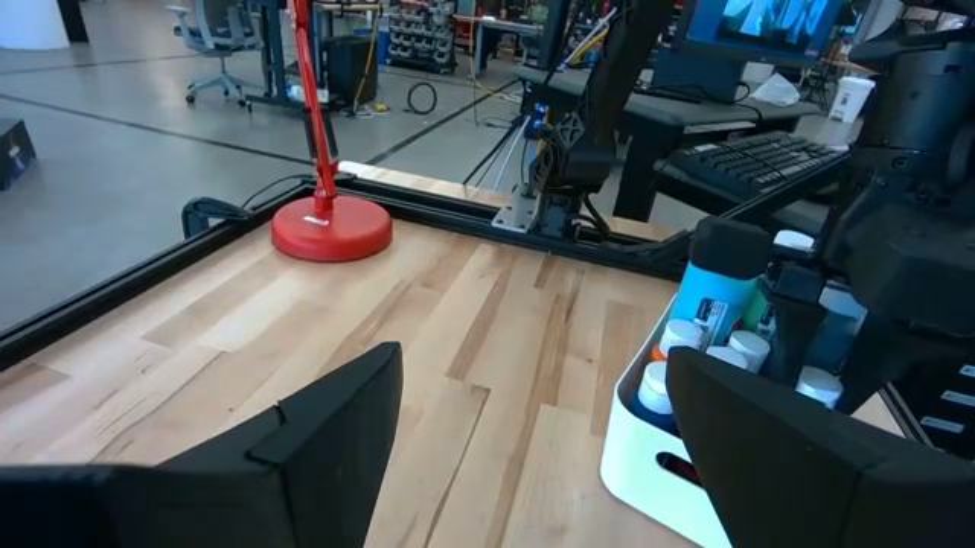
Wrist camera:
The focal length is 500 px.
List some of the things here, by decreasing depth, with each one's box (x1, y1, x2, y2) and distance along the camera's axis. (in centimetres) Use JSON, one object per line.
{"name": "black computer tower", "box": [323, 35, 378, 105], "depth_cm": 413.1}
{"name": "office chair", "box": [166, 0, 262, 110], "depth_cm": 370.0}
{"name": "black box", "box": [0, 119, 37, 190], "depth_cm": 249.9}
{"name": "black keyboard", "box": [669, 131, 849, 196], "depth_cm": 79.6}
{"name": "computer monitor", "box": [652, 0, 846, 102], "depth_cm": 78.6}
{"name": "red lamp", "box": [271, 0, 392, 262], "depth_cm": 59.7}
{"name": "white plastic bin", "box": [600, 306, 730, 548], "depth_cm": 32.4}
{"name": "blue bottle", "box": [631, 361, 678, 435], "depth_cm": 30.8}

